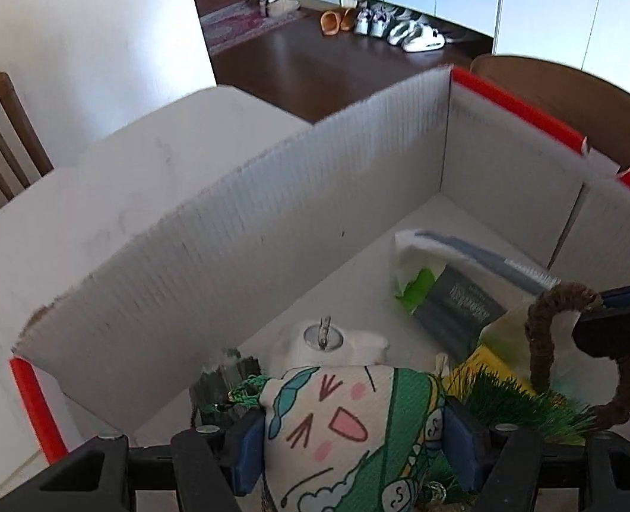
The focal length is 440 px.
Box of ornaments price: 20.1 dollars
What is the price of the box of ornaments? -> The box of ornaments costs 20.1 dollars.
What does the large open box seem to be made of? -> Corrugated cardboard
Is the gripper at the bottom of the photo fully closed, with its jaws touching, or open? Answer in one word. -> Open
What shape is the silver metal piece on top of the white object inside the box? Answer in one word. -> Round
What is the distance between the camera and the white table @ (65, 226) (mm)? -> It's about 362 millimetres away.
